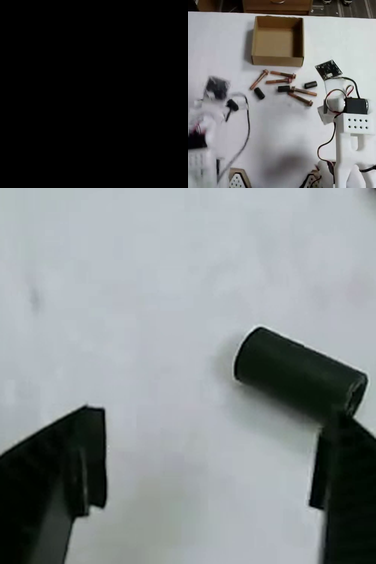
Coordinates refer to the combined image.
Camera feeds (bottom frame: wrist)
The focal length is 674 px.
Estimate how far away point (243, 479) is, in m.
0.195
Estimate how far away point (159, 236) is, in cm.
23.3
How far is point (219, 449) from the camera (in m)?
0.200
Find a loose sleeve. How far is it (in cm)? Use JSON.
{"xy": [302, 374], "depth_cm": 18.3}
